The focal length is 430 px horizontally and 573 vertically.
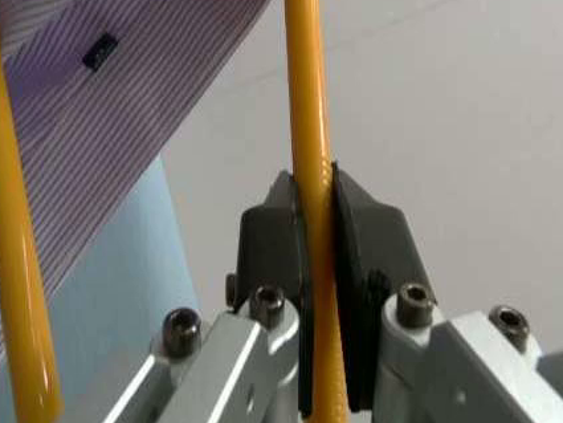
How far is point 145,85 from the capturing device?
167mm

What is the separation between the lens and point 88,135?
0.163m

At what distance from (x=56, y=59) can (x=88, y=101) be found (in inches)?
0.63

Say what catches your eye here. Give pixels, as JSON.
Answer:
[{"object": "yellow hanger", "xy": [311, 123]}]

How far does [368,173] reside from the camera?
631mm

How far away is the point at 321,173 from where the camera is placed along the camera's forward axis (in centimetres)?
13.3

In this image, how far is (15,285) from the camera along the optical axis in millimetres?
127

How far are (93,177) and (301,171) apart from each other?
0.282 feet

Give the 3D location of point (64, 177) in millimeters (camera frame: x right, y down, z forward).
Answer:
(-83, -10, 162)

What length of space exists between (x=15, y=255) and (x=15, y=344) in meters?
0.020

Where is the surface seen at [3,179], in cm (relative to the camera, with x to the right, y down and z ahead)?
(-8.7, -0.7, 13.2)

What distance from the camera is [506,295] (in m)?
0.653

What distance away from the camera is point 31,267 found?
0.427ft

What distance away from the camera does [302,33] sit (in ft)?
0.456

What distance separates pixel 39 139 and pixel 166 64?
53mm
